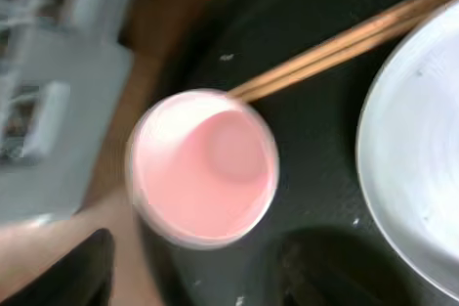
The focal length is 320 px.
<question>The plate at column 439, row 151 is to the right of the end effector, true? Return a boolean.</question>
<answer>true</answer>
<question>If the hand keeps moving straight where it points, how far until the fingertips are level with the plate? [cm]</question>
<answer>9.8 centimeters</answer>
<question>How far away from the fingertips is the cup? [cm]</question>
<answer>11.2 centimeters</answer>
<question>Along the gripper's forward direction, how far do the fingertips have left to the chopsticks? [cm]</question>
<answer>14.2 centimeters</answer>
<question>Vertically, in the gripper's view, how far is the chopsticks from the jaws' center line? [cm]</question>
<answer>up 4.0 centimeters</answer>
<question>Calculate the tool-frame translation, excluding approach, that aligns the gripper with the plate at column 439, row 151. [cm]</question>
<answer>right 15.0 centimeters, down 2.1 centimeters</answer>
